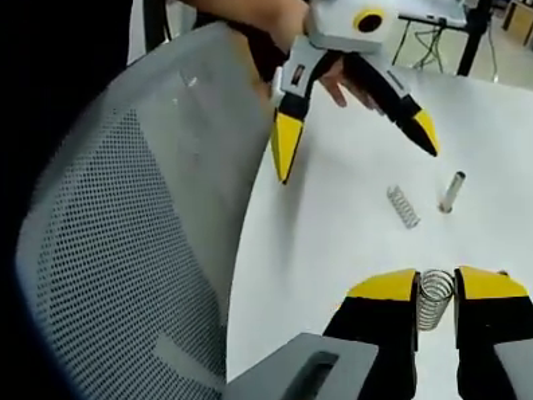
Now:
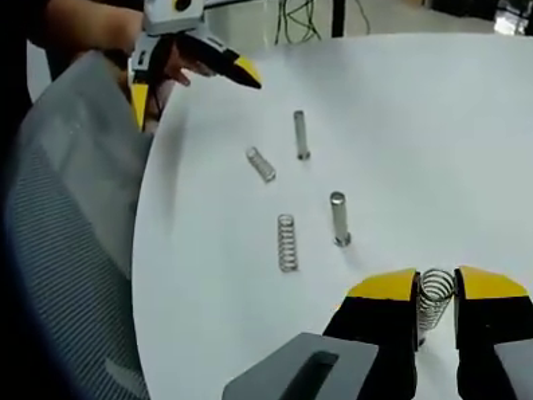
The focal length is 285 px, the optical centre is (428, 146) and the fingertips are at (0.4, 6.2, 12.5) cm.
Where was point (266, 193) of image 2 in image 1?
[404, 239]
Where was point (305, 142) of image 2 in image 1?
[451, 198]
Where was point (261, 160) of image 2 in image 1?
[404, 203]
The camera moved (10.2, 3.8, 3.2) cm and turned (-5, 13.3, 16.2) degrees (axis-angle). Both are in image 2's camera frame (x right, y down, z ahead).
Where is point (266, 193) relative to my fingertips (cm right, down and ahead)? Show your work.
In image 1: (404, 239)
Lens distortion: too large to triangulate
Depth ≈ 25.4 cm
Right of the camera ≈ -16.5 cm
Down from the camera ≈ 4.8 cm
Offset = (right, down, depth) - fingertips = (-16.5, 4.8, 25.4) - (0.4, 6.2, 12.5) = (-16.9, -1.4, 12.9) cm
If I closed now, would that point be between the fingertips? no
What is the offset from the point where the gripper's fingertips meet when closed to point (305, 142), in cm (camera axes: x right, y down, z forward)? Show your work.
In image 1: (451, 198)
Lens distortion: too large to triangulate
Depth ≈ 29.2 cm
Right of the camera ≈ -13.5 cm
Down from the camera ≈ -0.4 cm
Offset = (right, down, depth) - fingertips = (-13.5, -0.4, 29.2) - (0.4, 6.2, 12.5) = (-13.9, -6.6, 16.7) cm
If I closed now, would that point be between the fingertips? no
